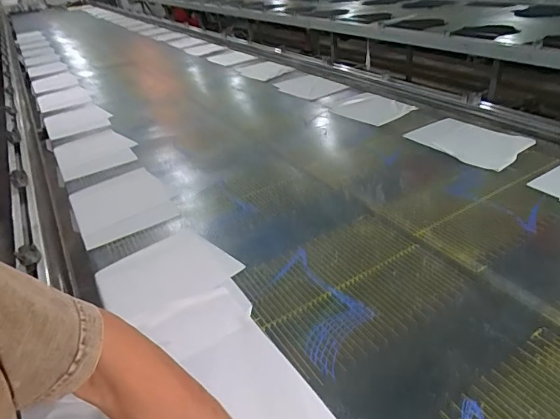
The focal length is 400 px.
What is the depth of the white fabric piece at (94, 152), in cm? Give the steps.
Opposite edges: (58, 167), (136, 142)
Real span ≈ 26.2 cm
Span in the image = √((136 − 58)² + (167 − 142)²) = 82 px
Depth = focal length × real span / span in the image = 400 × 26.2 / 82 = 127.8 cm
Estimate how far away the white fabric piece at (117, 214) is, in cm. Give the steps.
Opposite edges: (77, 224), (171, 188)
Real span ≈ 24.7 cm
Span in the image = √((171 − 77)² + (224 − 188)²) = 101 px
Depth = focal length × real span / span in the image = 400 × 24.7 / 101 = 97.8 cm
